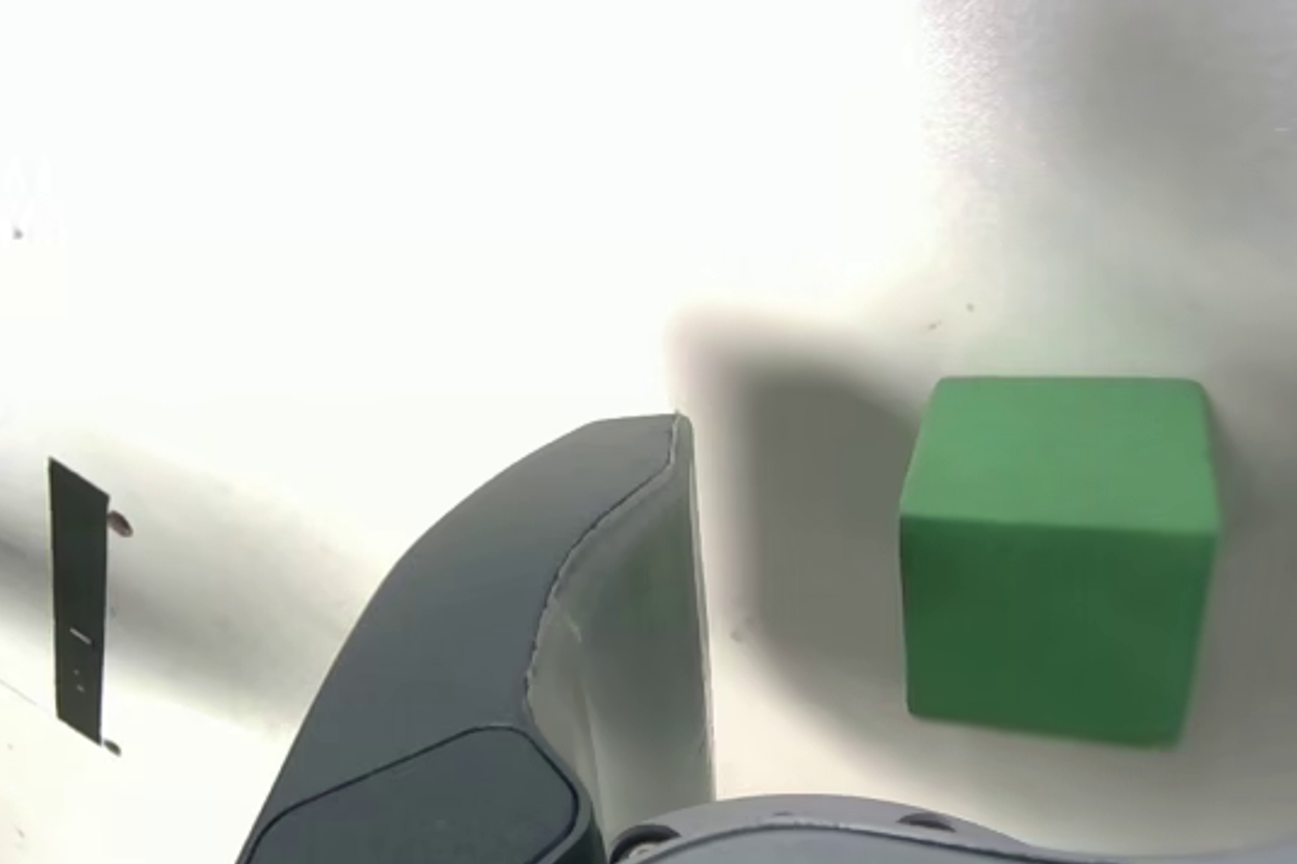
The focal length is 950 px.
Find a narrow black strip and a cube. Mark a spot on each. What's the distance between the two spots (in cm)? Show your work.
Narrow black strip: at (76, 499), depth ~ 27.1 cm
Cube: at (1061, 504), depth ~ 12.5 cm
Offset across the image ~ 22.5 cm
Depth offset = 27.1 - 12.5 = 14.6 cm
Total distance = sqrt(offset across the image**2 + depth offset**2) = sqrt(22.5**2 + 14.6**2) = 26.8 cm
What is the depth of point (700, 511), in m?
0.194
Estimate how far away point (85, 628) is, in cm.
31.2
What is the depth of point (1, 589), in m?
0.317
